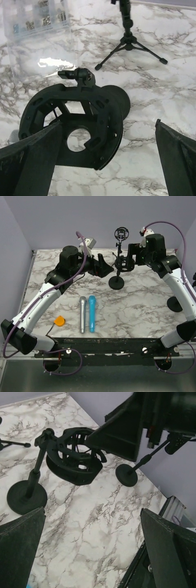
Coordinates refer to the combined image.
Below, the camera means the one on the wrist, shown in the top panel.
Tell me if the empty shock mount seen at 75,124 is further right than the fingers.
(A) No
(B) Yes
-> (A) No
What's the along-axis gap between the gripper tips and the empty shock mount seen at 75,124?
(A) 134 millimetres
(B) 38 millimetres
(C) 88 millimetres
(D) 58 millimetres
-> (B) 38 millimetres
